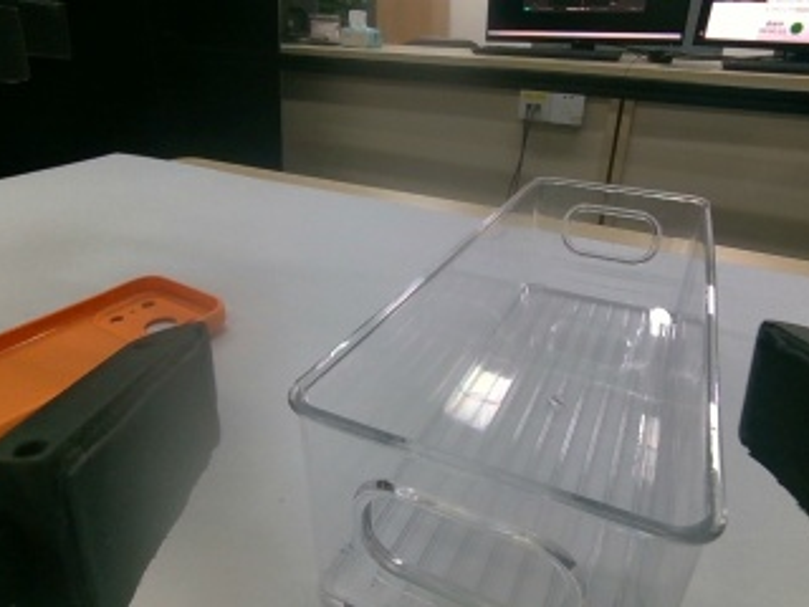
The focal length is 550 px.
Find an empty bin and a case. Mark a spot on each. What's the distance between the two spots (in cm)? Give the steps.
Empty bin: at (527, 380), depth ≈ 26.8 cm
Case: at (18, 367), depth ≈ 26.6 cm
Difference in the image plane ≈ 24.8 cm
Depth difference = 26.8 - 26.6 = 0.2 cm
Distance = √(difference in the image plane² + depth difference²) = √(24.8² + 0.2²) = 24.8 cm
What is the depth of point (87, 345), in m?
0.28
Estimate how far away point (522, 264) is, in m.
0.34
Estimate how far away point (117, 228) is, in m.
0.44
